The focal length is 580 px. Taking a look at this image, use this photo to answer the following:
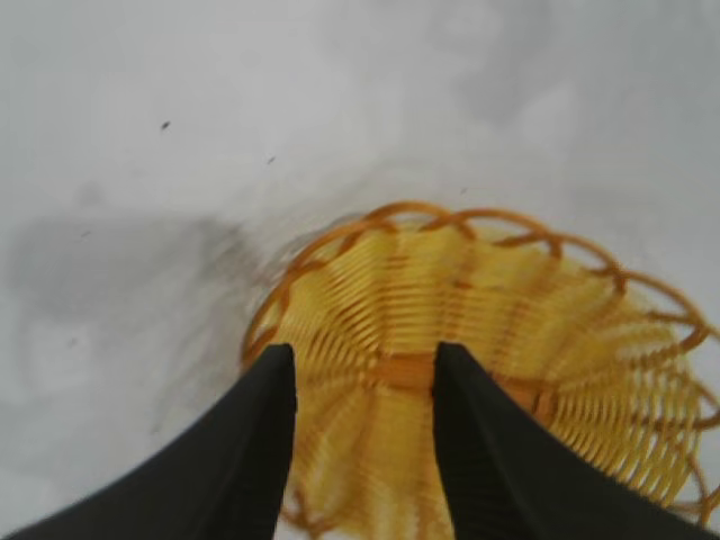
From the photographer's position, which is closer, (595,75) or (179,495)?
(179,495)

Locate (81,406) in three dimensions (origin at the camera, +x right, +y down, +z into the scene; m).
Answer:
(-0.103, 0.055, 0.211)

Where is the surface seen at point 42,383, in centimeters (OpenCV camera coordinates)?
(-11.5, 4.5, 20.8)

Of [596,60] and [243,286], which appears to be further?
[596,60]

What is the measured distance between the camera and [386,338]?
22.1cm

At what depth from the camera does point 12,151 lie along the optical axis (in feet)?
0.69

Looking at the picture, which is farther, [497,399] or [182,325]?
[182,325]

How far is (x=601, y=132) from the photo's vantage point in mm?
261

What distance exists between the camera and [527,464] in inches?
3.14

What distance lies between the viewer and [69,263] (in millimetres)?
212

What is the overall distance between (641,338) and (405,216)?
0.356ft

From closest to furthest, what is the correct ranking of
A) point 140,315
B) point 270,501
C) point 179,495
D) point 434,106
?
point 179,495
point 270,501
point 140,315
point 434,106

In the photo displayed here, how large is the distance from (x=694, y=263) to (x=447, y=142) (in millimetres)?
128

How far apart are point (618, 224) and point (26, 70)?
0.24 metres

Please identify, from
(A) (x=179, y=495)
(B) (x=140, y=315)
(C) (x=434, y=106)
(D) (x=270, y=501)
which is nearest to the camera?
(A) (x=179, y=495)

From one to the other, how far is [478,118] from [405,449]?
139 millimetres

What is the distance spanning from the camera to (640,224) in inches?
10.31

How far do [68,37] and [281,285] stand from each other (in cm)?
12.0

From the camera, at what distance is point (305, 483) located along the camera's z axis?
0.21 meters

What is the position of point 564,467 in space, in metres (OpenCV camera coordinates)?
(0.027, 0.029, 0.079)

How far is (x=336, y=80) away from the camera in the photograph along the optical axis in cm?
23.8

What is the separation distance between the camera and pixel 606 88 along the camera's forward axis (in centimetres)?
26.3

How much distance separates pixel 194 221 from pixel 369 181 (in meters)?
0.07
